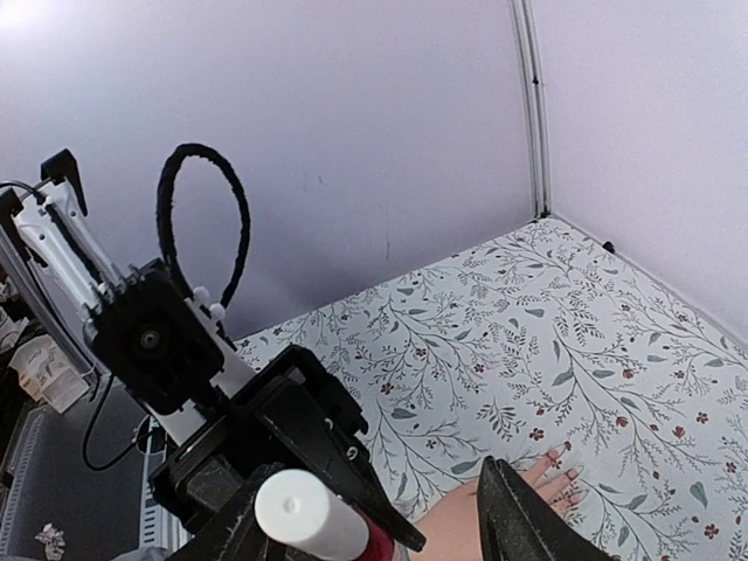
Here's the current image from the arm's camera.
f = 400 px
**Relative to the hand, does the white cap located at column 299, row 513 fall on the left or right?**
left

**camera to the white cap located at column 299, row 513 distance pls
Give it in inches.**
2.6

